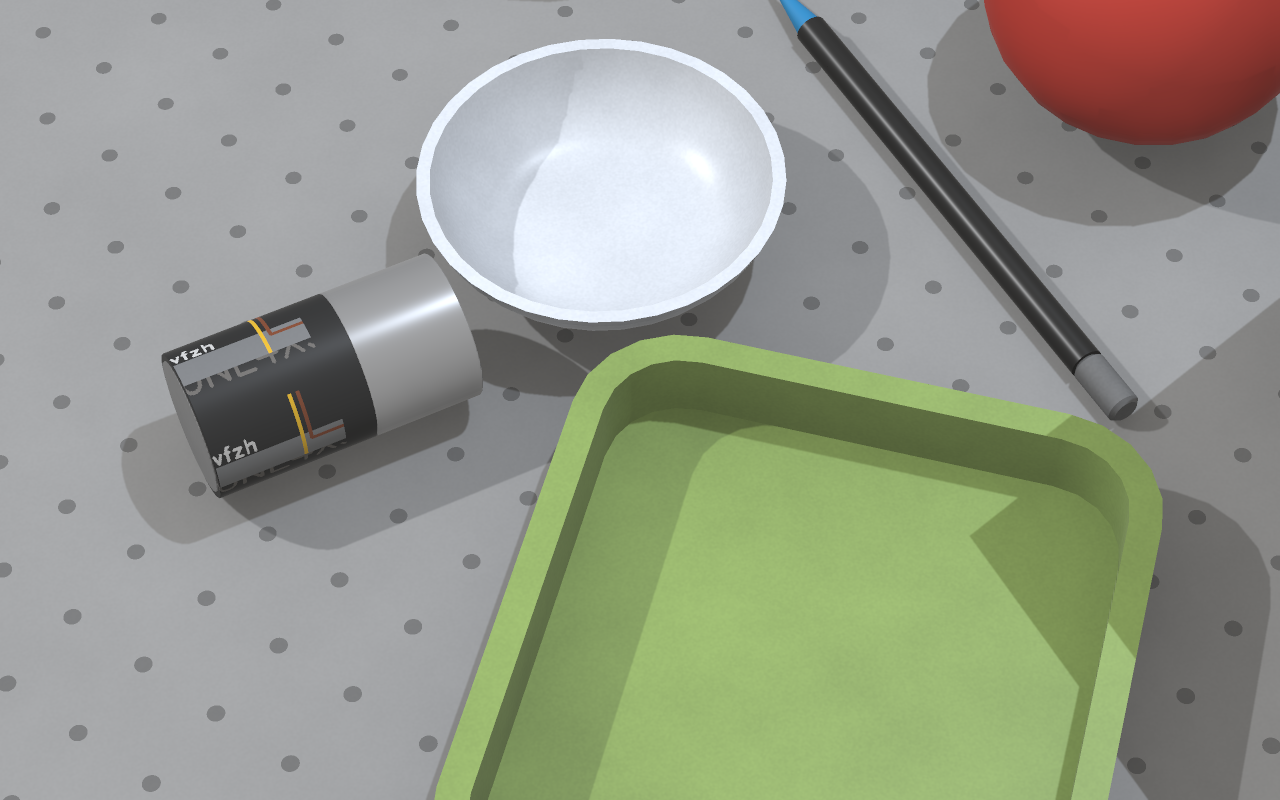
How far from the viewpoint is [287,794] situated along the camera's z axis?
1.894 feet

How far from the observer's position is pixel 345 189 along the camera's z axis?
670mm

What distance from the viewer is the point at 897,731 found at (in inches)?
22.87

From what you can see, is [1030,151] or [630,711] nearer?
[630,711]

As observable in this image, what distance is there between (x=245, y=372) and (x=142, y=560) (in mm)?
48

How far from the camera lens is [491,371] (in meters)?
0.638

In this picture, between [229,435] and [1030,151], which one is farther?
[1030,151]

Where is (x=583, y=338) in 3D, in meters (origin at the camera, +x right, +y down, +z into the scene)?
(-0.013, -0.014, 0.644)

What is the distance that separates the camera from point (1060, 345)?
634 millimetres

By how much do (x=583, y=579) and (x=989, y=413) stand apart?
3.63 inches

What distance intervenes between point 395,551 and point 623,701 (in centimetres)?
6.2

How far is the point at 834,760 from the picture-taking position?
57.7cm

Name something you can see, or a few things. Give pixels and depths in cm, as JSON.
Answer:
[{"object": "battery", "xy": [323, 374], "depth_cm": 60.1}]

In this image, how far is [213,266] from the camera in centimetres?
65.7

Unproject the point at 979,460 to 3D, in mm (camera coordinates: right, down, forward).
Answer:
(73, 13, 615)

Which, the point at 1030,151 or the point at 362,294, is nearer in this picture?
the point at 362,294

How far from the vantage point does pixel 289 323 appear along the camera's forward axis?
23.85 inches
